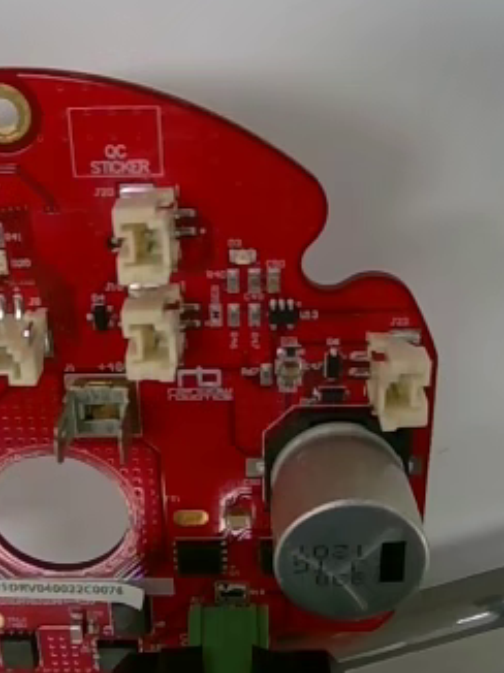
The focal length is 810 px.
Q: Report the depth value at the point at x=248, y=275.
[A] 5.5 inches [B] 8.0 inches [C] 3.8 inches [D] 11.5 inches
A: [C] 3.8 inches
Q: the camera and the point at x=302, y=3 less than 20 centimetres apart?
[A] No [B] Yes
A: [B] Yes
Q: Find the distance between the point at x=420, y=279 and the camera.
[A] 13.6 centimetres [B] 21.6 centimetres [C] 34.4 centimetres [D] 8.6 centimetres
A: [A] 13.6 centimetres
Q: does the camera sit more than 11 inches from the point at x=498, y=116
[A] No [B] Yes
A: [A] No
